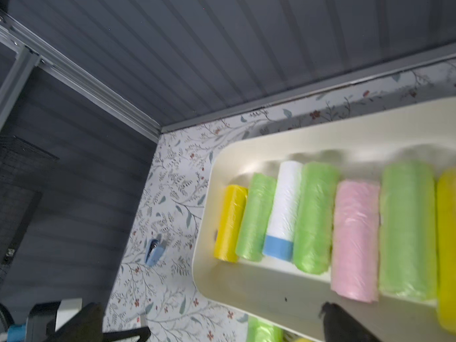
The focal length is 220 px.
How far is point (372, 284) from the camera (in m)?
0.250
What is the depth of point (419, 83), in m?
0.324
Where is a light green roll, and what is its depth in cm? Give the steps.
Pixel: (320, 175)
Opposite edges: (308, 272), (322, 163)
Apparent size = sqrt((322 - 308)^2 + (272 - 163)^2) = 110 px
Real size: about 14.1 cm
Depth = focal length * real size / apparent size = 220 * 14.1 / 110 = 28.2 cm
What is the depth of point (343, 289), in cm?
26.5
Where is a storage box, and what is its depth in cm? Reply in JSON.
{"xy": [451, 131], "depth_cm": 25.4}
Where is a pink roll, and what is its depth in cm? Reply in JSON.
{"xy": [356, 220], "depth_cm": 27.4}
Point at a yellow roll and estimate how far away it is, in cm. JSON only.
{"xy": [234, 204], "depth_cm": 40.4}
